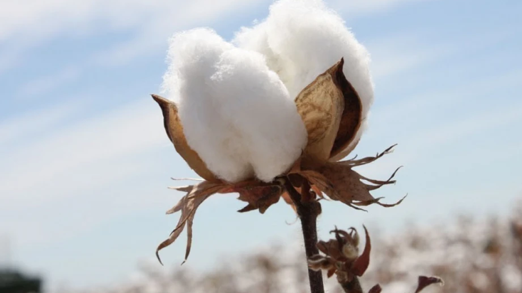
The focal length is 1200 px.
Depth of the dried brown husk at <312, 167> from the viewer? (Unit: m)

0.350

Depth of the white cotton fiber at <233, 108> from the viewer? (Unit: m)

0.334

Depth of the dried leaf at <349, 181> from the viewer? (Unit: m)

0.347

